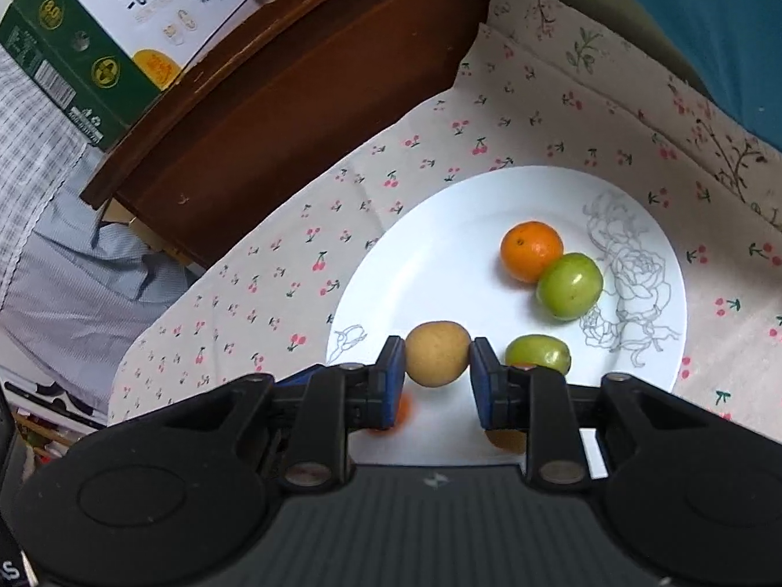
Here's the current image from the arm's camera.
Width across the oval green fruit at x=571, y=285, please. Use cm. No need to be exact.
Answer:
3 cm
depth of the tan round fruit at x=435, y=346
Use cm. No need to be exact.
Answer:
15 cm
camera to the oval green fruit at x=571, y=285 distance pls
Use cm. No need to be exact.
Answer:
19 cm
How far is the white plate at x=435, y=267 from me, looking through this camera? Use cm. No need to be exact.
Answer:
27 cm
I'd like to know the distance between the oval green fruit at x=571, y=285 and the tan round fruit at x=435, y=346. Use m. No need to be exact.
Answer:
0.08 m
